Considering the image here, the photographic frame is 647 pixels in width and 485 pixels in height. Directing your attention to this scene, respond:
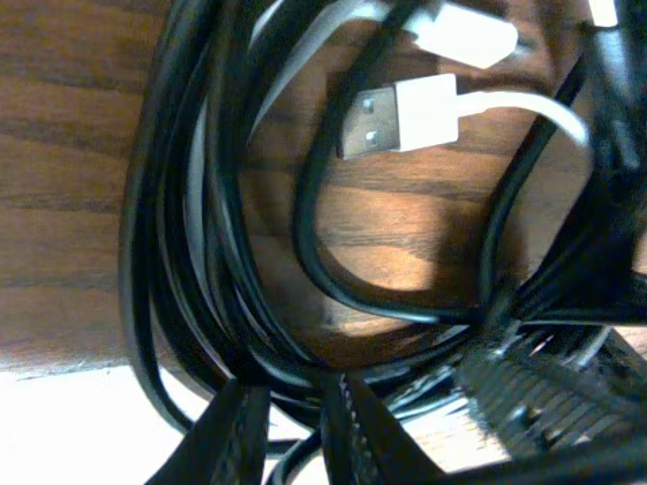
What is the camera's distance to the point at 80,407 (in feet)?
0.285

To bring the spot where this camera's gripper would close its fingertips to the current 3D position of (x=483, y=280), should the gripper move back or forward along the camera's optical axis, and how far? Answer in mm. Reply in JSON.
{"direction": "forward", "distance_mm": 29}

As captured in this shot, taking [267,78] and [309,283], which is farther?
[309,283]

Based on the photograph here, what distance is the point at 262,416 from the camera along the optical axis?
0.278 feet

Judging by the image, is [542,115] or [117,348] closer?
[117,348]

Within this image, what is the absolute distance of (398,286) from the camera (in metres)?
0.114

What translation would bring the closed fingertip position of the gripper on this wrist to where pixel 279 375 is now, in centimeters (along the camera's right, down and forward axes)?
(-0.1, -0.4, 0.5)

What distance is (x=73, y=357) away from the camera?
0.082 metres

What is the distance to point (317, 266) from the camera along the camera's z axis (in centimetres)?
9.8

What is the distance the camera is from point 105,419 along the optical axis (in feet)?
0.298

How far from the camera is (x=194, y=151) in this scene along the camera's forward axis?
0.249 feet

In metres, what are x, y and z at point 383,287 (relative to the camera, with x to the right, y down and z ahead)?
(0.015, 0.011, 0.112)

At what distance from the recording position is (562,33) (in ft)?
0.348

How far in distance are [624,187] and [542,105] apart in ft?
0.094

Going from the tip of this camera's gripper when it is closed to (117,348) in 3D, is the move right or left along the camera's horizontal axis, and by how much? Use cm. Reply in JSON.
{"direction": "left", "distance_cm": 3.3}

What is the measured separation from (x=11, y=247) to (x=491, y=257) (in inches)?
4.39

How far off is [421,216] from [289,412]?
0.058 metres

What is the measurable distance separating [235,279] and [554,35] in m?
0.092

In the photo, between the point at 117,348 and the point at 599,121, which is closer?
the point at 117,348

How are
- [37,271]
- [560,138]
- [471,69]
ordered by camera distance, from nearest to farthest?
[37,271], [471,69], [560,138]

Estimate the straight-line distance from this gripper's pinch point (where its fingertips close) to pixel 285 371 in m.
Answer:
0.007

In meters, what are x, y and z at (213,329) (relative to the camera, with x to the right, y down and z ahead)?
(-0.023, 0.018, 0.089)

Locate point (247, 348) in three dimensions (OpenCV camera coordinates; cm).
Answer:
(-1.7, 2.3, 9.3)

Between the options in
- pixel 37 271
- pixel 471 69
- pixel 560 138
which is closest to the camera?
pixel 37 271

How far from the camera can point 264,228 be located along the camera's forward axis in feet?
0.298

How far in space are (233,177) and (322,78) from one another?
2.6 cm

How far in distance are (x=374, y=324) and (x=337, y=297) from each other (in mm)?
17
